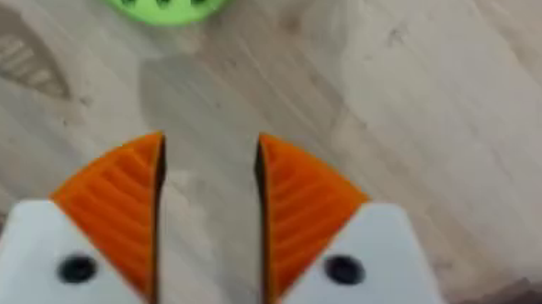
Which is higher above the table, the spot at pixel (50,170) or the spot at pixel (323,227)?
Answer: the spot at pixel (323,227)
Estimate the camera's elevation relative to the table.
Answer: 30.6cm
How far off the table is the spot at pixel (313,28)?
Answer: 0.0cm
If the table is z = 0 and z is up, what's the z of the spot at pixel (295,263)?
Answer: 21.1cm
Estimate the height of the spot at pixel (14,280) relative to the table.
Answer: 21.9cm
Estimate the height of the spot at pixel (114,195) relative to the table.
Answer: 18.5cm
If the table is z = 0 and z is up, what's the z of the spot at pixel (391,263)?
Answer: 21.5cm
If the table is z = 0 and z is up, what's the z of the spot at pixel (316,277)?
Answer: 21.8cm
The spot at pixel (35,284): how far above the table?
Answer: 22.0cm
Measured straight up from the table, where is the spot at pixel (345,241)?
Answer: 20.8cm
